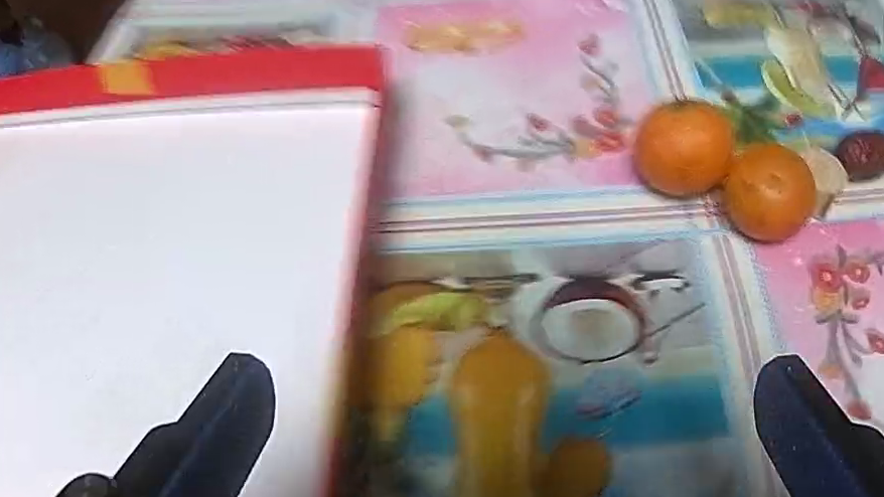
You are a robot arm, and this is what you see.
**Does the width of the orange at (684, 142) fall short of 21 mm? Format: JSON**
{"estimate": false}

**which way should the orange at (684, 142) move sideways to be horizontally centered in the image? one word please. Format: JSON**
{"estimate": "left"}

